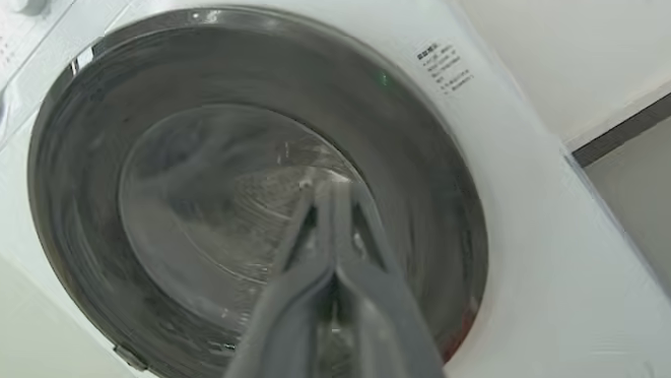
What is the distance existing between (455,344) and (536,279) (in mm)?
110

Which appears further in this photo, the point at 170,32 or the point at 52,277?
the point at 52,277

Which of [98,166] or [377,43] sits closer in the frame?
[377,43]

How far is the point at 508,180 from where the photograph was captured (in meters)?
0.484

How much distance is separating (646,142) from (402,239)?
2.426 ft

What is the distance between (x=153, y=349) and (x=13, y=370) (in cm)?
84.8

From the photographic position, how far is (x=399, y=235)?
505 millimetres

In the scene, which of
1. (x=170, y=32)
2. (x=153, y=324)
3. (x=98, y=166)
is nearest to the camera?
(x=170, y=32)

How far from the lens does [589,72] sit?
39.36 inches

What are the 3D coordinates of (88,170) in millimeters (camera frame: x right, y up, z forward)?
(-263, 21, 526)

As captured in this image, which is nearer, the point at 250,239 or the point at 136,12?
the point at 136,12

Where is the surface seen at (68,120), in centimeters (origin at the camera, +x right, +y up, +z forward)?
(-26.4, 6.8, 48.6)

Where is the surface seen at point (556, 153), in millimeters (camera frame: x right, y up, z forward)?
(204, 33, 464)

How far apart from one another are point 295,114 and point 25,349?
1.197 metres

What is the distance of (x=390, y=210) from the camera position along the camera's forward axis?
494mm

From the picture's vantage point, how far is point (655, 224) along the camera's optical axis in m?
0.825

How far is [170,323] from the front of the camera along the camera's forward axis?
0.624 m

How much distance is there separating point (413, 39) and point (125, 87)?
0.269 metres

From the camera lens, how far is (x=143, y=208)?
0.583 meters

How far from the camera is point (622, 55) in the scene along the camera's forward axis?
0.975 meters

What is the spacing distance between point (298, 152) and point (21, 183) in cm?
33.0

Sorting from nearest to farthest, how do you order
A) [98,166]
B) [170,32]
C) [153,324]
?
[170,32]
[98,166]
[153,324]

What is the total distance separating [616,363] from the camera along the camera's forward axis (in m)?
0.572
